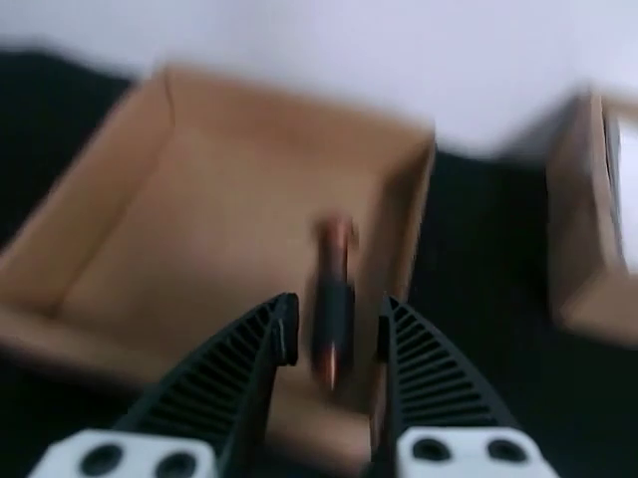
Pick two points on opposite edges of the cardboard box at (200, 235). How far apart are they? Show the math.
Real size ≈ 15.4 cm
Edge pixels: (48, 198), (406, 285)
Apparent size = √((406 − 48)² + (285 − 198)²) = 368 px
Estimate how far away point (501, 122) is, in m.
0.26
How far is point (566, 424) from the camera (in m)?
0.19
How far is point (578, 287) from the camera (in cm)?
19.7
